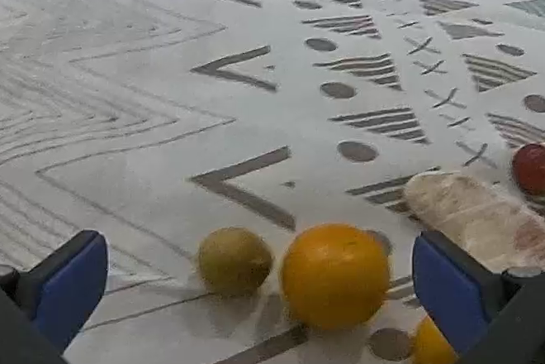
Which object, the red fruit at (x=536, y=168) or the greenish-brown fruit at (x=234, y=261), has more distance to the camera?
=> the red fruit
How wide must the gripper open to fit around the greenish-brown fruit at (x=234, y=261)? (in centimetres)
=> 2.7cm
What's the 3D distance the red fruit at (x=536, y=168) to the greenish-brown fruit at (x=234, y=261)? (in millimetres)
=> 159mm
